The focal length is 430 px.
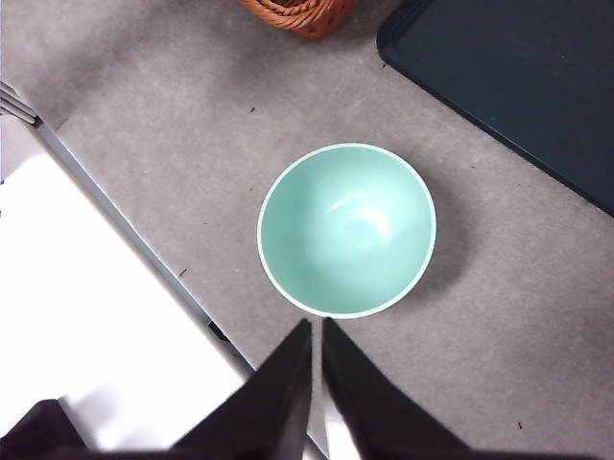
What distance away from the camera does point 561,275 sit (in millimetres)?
293

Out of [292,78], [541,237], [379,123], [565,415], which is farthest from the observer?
[292,78]

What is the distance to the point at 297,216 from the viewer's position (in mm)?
319

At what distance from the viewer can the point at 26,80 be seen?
478 mm

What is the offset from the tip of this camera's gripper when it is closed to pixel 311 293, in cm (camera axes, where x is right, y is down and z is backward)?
(-0.3, 1.3, -16.1)

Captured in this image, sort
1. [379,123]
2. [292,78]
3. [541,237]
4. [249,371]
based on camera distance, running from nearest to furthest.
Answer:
[541,237]
[249,371]
[379,123]
[292,78]

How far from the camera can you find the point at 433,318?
0.31 meters

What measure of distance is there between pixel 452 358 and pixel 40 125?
46.0cm

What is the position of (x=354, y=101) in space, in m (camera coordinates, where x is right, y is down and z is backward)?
(0.034, -0.109, -0.369)

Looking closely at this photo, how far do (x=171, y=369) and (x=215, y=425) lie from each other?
0.30 metres

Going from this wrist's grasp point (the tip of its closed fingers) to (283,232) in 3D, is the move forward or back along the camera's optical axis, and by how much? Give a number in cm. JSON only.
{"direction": "forward", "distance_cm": 18.6}

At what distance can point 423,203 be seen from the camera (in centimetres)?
28.2

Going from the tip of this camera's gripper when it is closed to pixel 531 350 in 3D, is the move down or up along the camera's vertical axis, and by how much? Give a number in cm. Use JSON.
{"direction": "down", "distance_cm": 5.1}

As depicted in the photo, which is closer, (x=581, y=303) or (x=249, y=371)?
(x=581, y=303)

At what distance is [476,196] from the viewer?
0.32m

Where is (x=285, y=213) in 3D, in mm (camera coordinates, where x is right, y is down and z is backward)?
(-21, -11, -309)

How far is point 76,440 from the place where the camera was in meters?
0.34

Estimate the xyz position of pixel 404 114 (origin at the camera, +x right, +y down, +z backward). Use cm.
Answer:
(7.3, -9.4, -35.4)

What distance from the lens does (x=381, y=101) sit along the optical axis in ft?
1.19

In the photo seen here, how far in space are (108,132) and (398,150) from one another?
0.28 meters

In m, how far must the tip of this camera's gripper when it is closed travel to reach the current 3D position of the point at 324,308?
0.15

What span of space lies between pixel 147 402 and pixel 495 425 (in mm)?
256

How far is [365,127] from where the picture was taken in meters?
0.36

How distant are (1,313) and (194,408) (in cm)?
21.8

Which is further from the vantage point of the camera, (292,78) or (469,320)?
(292,78)

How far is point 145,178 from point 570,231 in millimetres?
352
